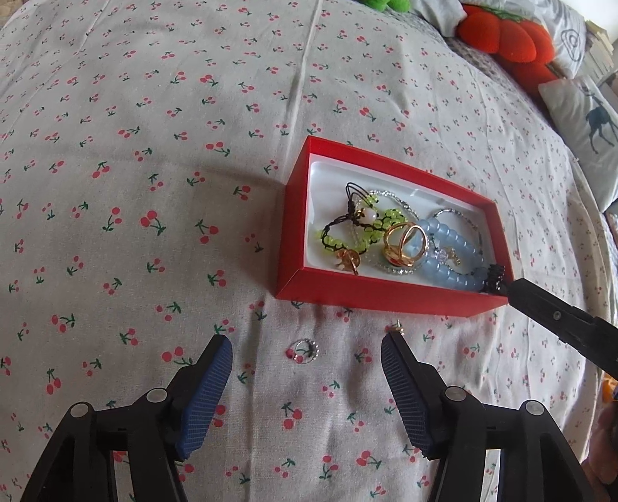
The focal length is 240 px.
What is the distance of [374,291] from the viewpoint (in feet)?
0.54

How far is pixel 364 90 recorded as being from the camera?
0.924 feet

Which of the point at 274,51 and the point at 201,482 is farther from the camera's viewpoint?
the point at 274,51

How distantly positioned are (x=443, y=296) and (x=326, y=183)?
0.361ft

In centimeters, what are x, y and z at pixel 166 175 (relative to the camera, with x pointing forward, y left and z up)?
(17.7, 10.3, 6.0)

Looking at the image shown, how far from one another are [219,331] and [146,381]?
0.06 metres

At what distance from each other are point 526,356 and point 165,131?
42.9 centimetres

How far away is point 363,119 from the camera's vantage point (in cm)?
26.1

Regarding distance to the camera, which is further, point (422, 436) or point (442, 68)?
point (442, 68)

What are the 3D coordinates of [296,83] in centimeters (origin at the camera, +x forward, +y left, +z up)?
(24.9, 1.3, 18.2)

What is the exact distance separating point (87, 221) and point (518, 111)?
2.269 ft

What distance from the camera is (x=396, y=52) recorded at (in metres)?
0.31

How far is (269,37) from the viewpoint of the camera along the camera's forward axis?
0.26 meters

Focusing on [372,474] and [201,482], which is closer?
[201,482]

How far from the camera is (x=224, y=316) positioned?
0.17m

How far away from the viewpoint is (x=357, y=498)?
0.468 feet

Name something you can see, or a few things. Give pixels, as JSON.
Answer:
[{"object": "small silver ring", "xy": [305, 350]}, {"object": "red jewelry box", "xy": [294, 228]}, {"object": "blue bead bracelet", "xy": [444, 239]}, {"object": "ear stud", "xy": [398, 328]}, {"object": "green bead bracelet", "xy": [340, 241]}]

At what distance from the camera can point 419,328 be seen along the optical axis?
209 mm
